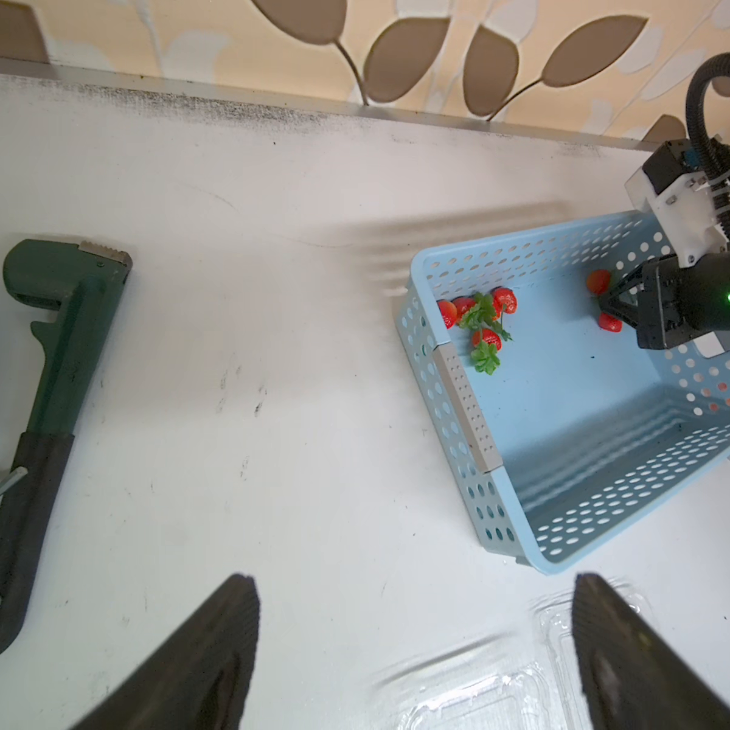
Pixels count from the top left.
Is the strawberry near (505, 297) right of the gripper or left of it? Right
Compute the distance along the gripper's forward axis from the finger tips to the strawberry near (505, 297). Roughly 29.3 cm
